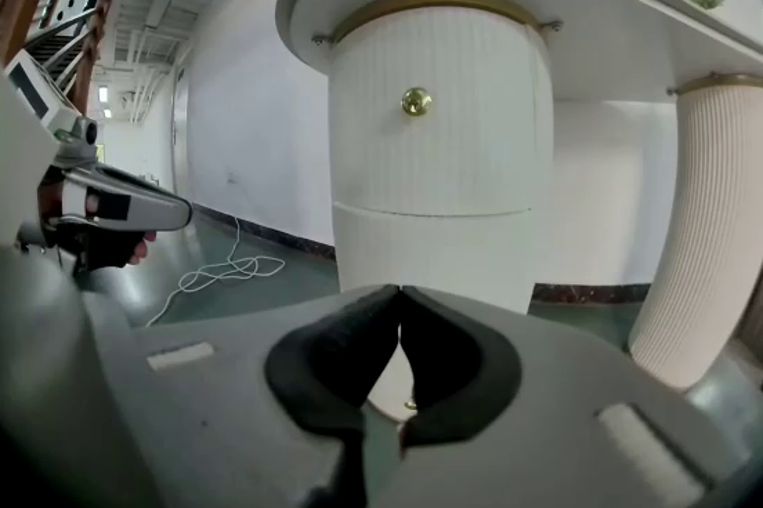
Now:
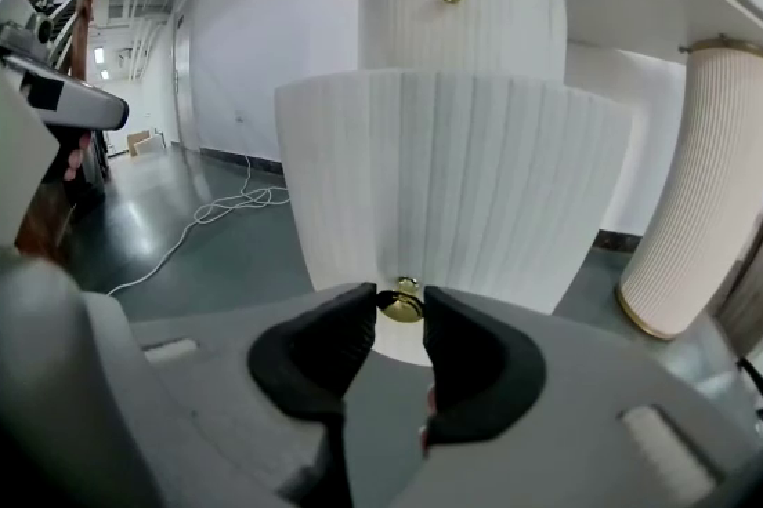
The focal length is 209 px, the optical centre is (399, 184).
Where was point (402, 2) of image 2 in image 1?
[365, 108]
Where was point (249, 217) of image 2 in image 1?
[235, 288]
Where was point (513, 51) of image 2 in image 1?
[492, 163]
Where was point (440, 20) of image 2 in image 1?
[406, 132]
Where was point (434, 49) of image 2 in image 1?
[400, 167]
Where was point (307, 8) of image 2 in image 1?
[296, 77]
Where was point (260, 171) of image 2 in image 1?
[250, 235]
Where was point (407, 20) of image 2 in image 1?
[370, 130]
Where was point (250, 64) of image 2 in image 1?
[243, 127]
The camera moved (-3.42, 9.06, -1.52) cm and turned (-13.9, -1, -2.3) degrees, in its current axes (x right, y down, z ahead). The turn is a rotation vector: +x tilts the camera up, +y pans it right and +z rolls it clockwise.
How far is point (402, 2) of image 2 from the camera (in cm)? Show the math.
Match in image 1: (365, 108)
Lens distortion: too large to triangulate
Estimated depth ≈ 21.4 cm
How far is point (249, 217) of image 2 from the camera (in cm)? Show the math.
Match in image 1: (235, 288)
Lens distortion: too large to triangulate
Estimated depth ≈ 87.1 cm
